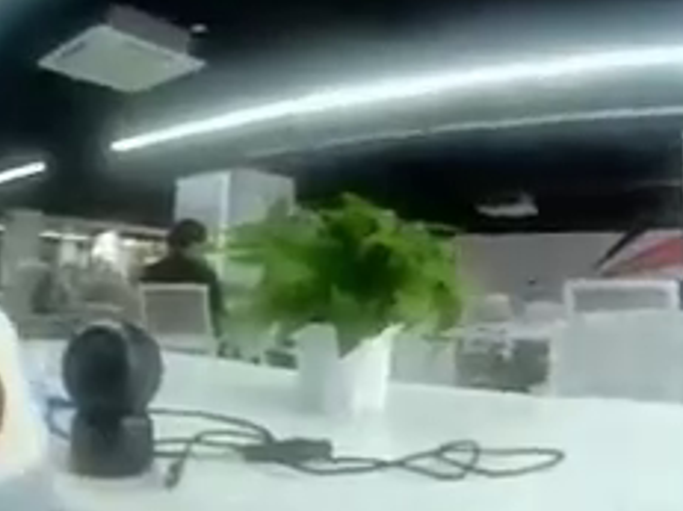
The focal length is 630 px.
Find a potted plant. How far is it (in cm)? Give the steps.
Location: (344, 276)
Edges: (257, 324), (456, 280)
Apparent size = √((456 − 257)² + (324 − 280)²) = 204 px
Real size ≈ 29.4 cm
Depth = focal length × real size / apparent size = 630 × 29.4 / 204 = 90.8 cm
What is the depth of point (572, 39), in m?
3.773
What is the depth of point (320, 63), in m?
4.329
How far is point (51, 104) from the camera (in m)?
4.655
